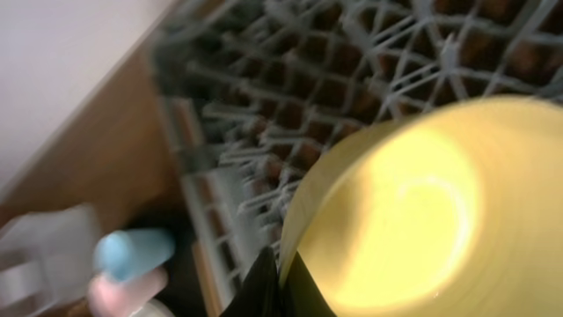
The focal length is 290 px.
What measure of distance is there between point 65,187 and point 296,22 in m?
0.67

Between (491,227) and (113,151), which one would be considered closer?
(491,227)

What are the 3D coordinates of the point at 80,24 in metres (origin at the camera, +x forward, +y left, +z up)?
(0.419, 0.295, 0.198)

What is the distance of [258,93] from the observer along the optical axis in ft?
1.18

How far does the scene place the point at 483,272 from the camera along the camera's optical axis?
133mm

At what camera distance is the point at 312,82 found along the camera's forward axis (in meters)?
0.33

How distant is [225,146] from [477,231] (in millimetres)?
290

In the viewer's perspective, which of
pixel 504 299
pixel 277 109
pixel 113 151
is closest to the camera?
pixel 504 299

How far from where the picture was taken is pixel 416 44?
26.5 centimetres

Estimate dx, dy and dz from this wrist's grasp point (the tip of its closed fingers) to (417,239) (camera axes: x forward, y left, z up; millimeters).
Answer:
(45, -68, -6)

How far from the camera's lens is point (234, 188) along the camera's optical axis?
355 mm

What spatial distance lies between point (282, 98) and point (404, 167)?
0.23 m

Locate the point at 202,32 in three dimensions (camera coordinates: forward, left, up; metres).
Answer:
(0.336, 0.090, 0.148)

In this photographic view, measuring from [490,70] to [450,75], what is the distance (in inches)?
1.15

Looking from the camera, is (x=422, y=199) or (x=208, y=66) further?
(x=208, y=66)

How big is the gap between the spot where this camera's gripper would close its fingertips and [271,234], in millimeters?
276

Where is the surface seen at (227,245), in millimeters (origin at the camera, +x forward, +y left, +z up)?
(315, 57, -96)

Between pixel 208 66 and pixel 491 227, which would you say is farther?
pixel 208 66

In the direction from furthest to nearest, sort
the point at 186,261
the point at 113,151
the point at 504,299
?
the point at 113,151
the point at 186,261
the point at 504,299

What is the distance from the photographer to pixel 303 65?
0.33 m

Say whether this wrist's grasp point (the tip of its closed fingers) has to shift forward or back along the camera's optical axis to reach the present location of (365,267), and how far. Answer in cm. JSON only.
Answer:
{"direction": "forward", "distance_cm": 4.4}

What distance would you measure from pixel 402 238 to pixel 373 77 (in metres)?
0.20

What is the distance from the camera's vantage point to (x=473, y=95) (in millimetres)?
247

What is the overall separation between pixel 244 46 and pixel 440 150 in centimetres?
29.4

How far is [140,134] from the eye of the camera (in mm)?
511

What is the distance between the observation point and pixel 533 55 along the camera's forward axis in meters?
0.23

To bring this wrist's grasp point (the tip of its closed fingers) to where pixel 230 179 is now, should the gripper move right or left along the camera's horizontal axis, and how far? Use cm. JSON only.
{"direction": "left", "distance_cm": 6.1}
